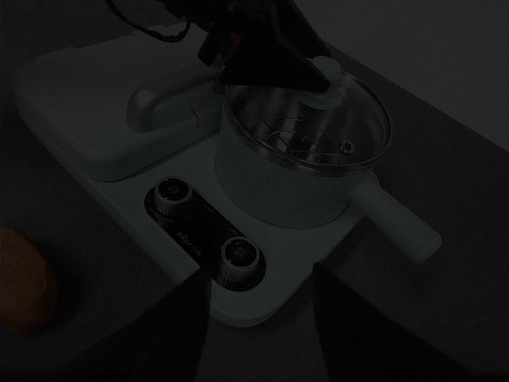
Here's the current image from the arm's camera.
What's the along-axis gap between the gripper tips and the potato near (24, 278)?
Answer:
0.129 m
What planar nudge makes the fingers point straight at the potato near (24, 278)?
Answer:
0.183 m left, 0.092 m down
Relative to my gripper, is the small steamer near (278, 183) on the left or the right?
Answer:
Right
